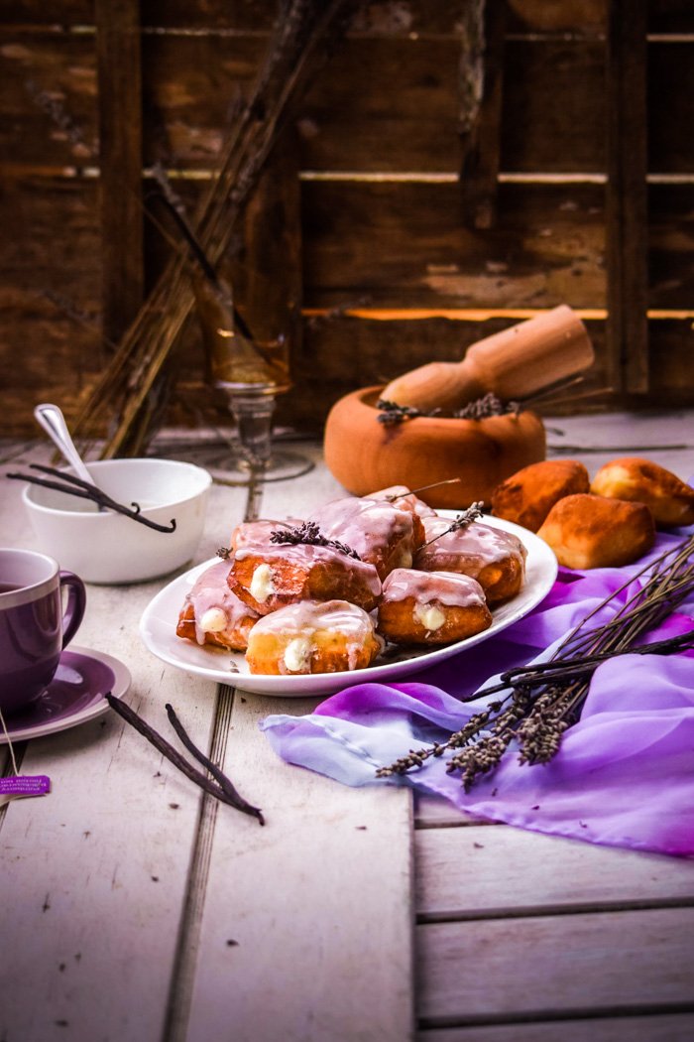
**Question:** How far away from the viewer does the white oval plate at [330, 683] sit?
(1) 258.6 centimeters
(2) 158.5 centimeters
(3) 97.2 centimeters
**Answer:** 3

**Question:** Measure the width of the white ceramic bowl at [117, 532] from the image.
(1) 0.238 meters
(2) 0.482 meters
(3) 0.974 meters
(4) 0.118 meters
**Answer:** 4

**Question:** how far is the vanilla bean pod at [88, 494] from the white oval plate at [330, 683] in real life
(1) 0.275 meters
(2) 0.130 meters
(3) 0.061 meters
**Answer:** 1

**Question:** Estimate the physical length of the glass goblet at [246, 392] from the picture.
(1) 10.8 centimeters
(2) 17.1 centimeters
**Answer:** 2

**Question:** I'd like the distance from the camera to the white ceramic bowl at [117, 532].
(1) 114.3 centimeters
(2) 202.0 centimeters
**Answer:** 1

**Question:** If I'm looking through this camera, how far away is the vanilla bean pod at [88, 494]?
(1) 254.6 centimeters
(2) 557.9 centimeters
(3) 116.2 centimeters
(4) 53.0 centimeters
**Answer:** 3

